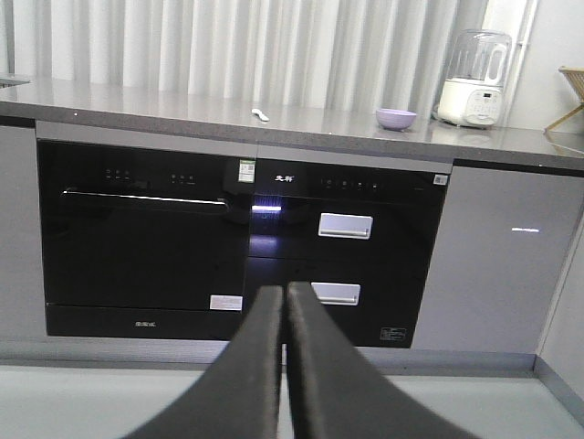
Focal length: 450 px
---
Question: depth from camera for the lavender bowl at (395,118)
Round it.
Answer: 142 centimetres

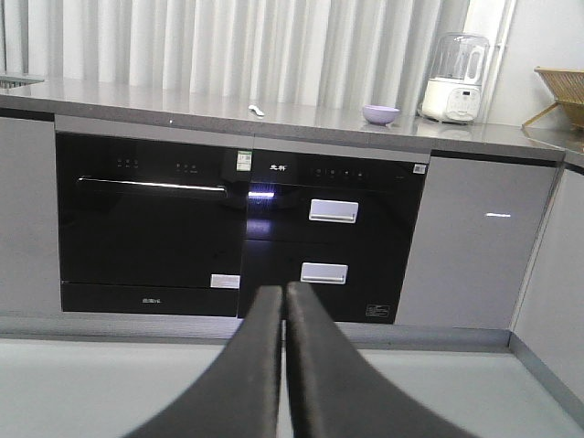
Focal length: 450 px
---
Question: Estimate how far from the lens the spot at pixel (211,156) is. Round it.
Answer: 139 centimetres

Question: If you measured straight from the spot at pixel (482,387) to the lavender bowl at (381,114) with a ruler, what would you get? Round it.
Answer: 100 centimetres

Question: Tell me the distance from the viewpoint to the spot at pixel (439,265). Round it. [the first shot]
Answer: 145 centimetres

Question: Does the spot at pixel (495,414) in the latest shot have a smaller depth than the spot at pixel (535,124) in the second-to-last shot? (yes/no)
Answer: yes

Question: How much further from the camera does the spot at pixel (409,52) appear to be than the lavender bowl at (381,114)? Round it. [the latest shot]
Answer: 44 centimetres

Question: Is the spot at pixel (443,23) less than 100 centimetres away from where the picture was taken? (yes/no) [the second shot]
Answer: no

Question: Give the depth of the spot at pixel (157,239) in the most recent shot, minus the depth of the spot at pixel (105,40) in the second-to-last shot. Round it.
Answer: -28 centimetres

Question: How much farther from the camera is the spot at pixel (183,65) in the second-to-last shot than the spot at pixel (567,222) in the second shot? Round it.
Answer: 29 centimetres

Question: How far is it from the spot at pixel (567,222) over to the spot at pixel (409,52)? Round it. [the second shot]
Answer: 96 centimetres

